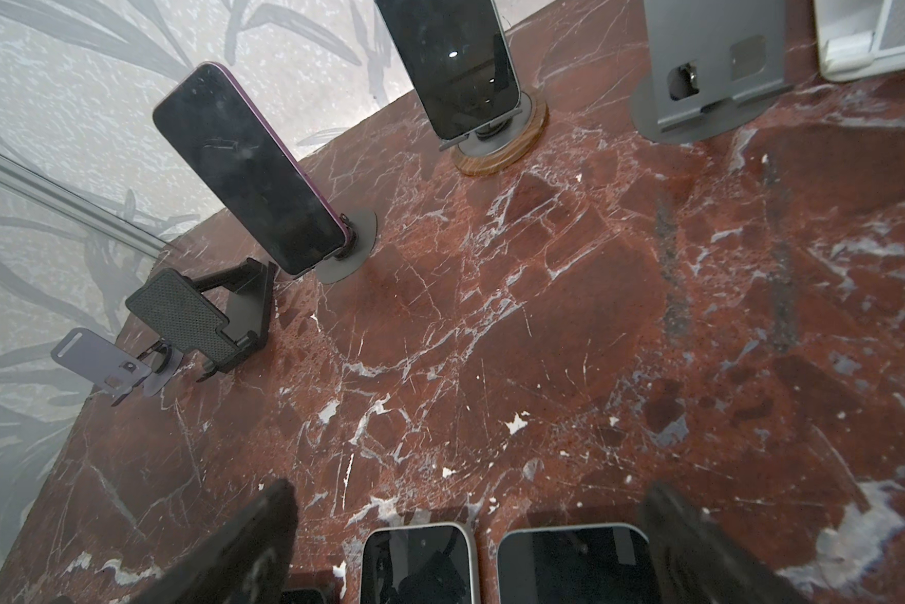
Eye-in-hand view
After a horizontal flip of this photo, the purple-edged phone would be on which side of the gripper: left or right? right
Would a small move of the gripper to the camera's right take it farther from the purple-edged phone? yes
